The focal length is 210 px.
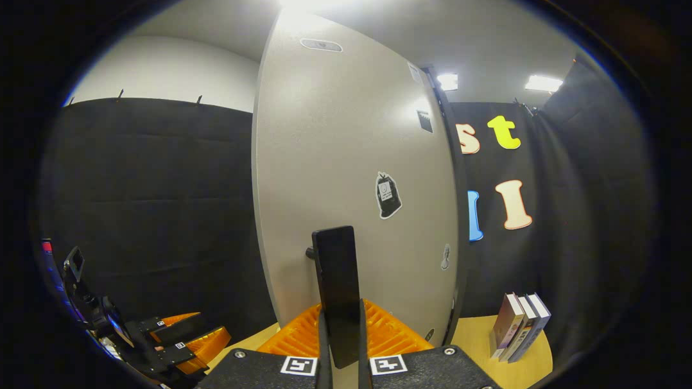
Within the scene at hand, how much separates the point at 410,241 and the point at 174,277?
107.9cm

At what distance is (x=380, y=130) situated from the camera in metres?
0.229

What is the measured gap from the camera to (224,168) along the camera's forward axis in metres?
0.956

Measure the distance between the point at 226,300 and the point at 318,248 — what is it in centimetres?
110.1

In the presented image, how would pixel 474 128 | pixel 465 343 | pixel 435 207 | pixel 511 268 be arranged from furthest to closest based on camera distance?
pixel 474 128 > pixel 511 268 > pixel 465 343 > pixel 435 207

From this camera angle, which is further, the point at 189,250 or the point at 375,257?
the point at 189,250

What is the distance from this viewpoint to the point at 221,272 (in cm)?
83.6

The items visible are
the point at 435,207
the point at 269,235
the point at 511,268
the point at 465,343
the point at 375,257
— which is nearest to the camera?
the point at 269,235

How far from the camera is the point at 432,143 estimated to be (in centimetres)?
32.0

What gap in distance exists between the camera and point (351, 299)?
0.132 metres

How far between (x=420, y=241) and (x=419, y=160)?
13.1 centimetres

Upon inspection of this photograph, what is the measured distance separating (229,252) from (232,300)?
308mm

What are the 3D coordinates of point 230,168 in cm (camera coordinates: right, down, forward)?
(-62.5, -17.2, 97.9)

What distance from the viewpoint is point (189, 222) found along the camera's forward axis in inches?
30.88

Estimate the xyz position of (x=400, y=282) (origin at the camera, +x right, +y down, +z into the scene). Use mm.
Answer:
(69, 124, 226)

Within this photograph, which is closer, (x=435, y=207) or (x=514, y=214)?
(x=435, y=207)

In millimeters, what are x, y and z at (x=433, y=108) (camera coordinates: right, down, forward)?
(175, -198, 351)

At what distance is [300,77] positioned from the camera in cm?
16.7

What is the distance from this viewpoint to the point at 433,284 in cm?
28.7

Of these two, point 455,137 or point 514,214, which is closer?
point 455,137

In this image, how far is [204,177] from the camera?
87.6 cm

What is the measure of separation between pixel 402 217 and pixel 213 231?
3.216 feet

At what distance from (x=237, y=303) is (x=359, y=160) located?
1133 millimetres
